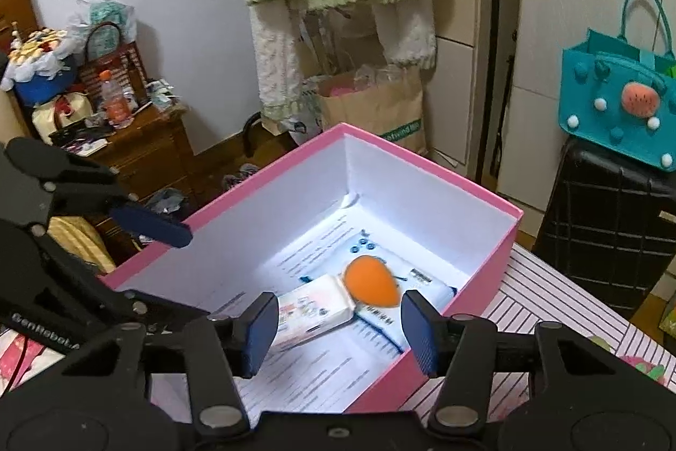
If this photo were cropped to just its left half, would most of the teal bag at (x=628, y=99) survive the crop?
no
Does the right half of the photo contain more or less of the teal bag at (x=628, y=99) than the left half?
more
